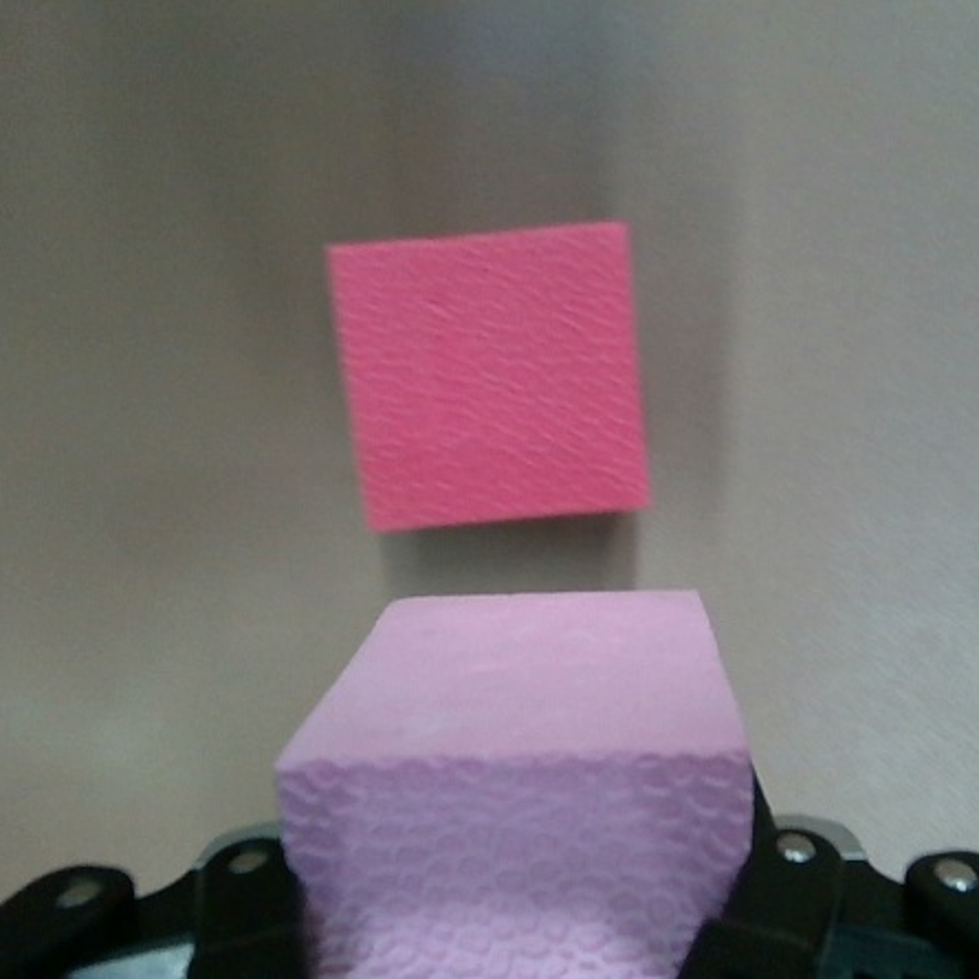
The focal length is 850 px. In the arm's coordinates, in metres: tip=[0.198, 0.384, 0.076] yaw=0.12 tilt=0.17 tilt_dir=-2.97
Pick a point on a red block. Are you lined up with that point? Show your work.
Red block: at (489, 375)
Where the gripper would land: (545, 764)
Error right in the picture ≈ -0.014 m
Error up in the picture ≈ 0.074 m
Picture right, in the arm's axes = (cos(yaw), sin(yaw)) = (cos(0.12), sin(0.12)) = (0.993, 0.120)
Picture up, in the arm's axes = (-sin(yaw), cos(yaw)) = (-0.120, 0.993)
Move = error right * picture right + error up * picture up = -0.014 * (0.993, 0.120) + 0.074 * (-0.120, 0.993) = (-0.023, 0.072) m
Goal = tip + move = (0.198, 0.384) + (-0.023, 0.072) = (0.175, 0.456) m
Length of the move = sqrt((-0.023)^2 + 0.072^2) = 0.076 m
Lined up (within 0.02 m)? 0.076 >= 0.02, so no
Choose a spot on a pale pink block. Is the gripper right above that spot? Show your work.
Pale pink block: at (520, 760)
Where the gripper would land: (545, 764)
Error right in the picture ≈ 0.009 m (measured parallel to the ground, though from here the point appears left of the landing spot)
Error up in the picture ≈ 0.027 m
Picture right, in the arm's axes = (cos(yaw), sin(yaw)) = (cos(0.12), sin(0.12)) = (0.993, 0.120)
Picture up, in the arm's axes = (-sin(yaw), cos(yaw)) = (-0.120, 0.993)
Move = error right * picture right + error up * picture up = 0.009 * (0.993, 0.120) + 0.027 * (-0.120, 0.993) = (0.006, 0.028) m
Goal = tip + move = (0.198, 0.384) + (0.006, 0.028) = (0.204, 0.412) m
Length of the move = sqrt(0.006^2 + 0.028^2) = 0.029 m
Lined up (within 0.02 m)? 0.029 >= 0.02, so no
